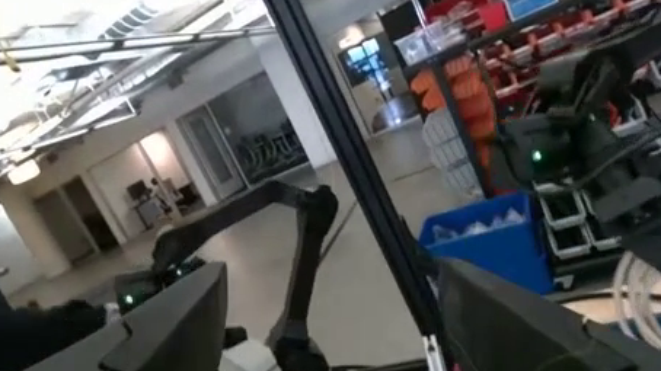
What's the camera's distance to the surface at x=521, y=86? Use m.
2.21
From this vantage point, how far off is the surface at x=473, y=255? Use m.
2.27
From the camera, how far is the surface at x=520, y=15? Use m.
2.01
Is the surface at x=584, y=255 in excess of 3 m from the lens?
no
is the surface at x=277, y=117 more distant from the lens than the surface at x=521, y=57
yes
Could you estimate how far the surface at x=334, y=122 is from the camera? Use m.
0.64
